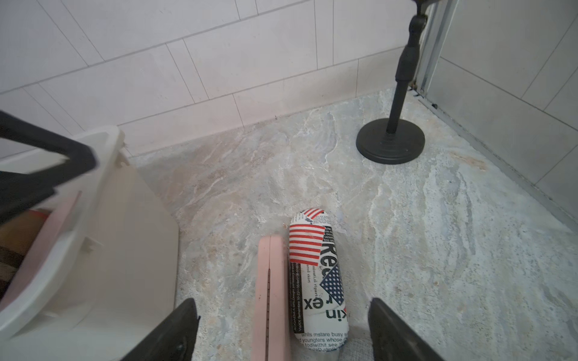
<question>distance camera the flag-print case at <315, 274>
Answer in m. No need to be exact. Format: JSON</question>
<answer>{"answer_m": 0.23}</answer>
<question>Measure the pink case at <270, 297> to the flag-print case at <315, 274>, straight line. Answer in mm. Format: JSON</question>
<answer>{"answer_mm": 63}</answer>
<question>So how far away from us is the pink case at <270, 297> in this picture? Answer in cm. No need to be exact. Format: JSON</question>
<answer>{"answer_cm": 20}</answer>
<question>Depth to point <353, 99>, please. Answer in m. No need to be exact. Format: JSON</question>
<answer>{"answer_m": 0.50}</answer>
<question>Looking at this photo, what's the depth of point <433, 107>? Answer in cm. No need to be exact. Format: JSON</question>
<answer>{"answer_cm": 48}</answer>
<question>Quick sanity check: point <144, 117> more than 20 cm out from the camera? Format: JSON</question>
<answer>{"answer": true}</answer>
